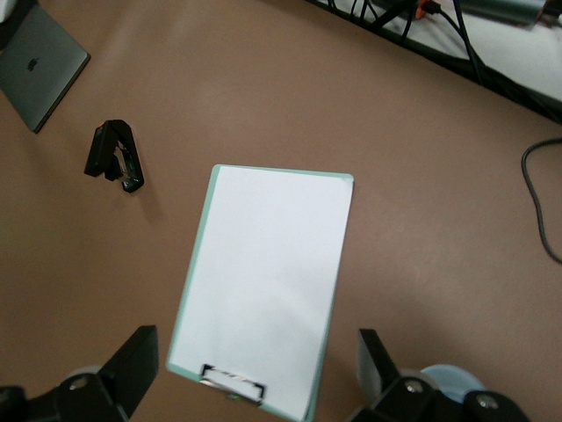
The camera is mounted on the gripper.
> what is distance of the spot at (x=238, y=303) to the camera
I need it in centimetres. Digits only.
46.0
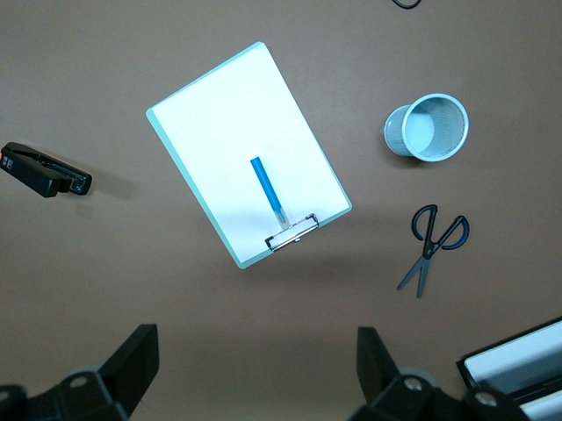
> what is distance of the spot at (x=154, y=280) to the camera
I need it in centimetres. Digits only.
60.0
